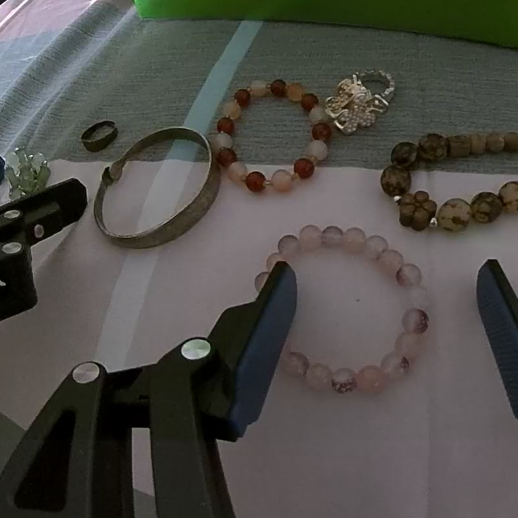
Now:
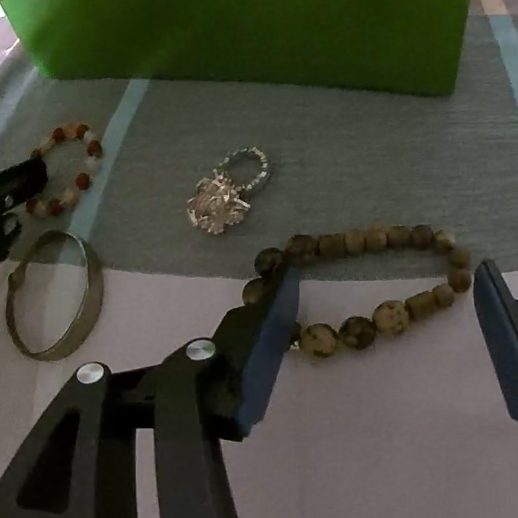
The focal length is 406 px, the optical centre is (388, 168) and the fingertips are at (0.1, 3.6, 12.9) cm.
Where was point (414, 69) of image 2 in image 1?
[511, 26]
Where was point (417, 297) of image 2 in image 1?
out of view
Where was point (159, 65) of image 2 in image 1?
[272, 9]
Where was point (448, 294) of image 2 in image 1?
out of view
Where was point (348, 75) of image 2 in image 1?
[455, 26]
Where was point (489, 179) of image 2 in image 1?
out of view
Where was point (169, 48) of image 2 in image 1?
out of view
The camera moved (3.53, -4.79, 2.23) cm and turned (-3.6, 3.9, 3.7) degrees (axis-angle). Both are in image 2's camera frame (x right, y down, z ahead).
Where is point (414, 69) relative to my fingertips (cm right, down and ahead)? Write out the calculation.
In image 1: (511, 26)
Lens distortion: too large to triangulate
Estimated depth ≈ 17.1 cm
Right of the camera = (x - centre x) × depth / focal length = (414 - 388) × 17.1 / 406 = 1.1 cm
Down from the camera = (y - centre y) × depth / focal length = (69 - 168) × 17.1 / 406 = -4.2 cm
Offset = (right, down, depth) - fingertips = (1.1, -4.2, 17.1) - (0.1, 3.6, 12.9) = (1.0, -7.8, 4.2) cm
Is that point where the fingertips would close? no
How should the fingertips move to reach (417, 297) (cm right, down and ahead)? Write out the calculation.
In image 1: out of view, so can't triangulate
Estimated depth ≈ 12.5 cm
Right of the camera = (x - centre x) × depth / focal length = (417 - 388) × 12.5 / 406 = 0.9 cm
Down from the camera = (y - centre y) × depth / focal length = (297 - 168) × 12.5 / 406 = 4.0 cm
Offset = (right, down, depth) - fingertips = (0.9, 4.0, 12.5) - (0.1, 3.6, 12.9) = (0.8, 0.4, -0.4) cm
Is that point where the fingertips would close? yes
